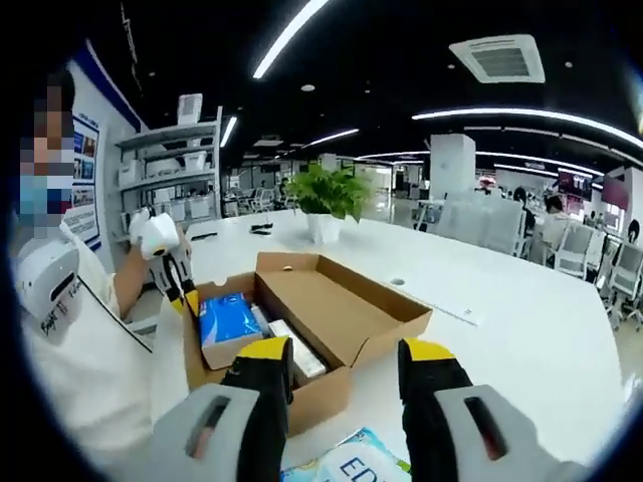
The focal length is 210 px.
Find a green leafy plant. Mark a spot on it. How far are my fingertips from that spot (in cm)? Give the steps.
Where the fingertips would meet: pixel (355, 331), depth ≈ 12.8 cm
Green leafy plant: pixel (323, 191), depth ≈ 81.6 cm
Forward = object depth - fingertip depth = 81.6 - 12.8 = 68.8 cm
Right of the fingertips ≈ -7.2 cm
Down from the fingertips ≈ -26.8 cm
Distance = √(forward² + right² + down²) = √(68.8² + (-7.2)² + (-26.8)²) = 74.2 cm
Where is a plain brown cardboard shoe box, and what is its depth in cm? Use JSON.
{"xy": [354, 320], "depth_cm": 29.5}
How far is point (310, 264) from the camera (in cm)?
49.2
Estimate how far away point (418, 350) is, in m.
0.09
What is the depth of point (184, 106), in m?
1.52
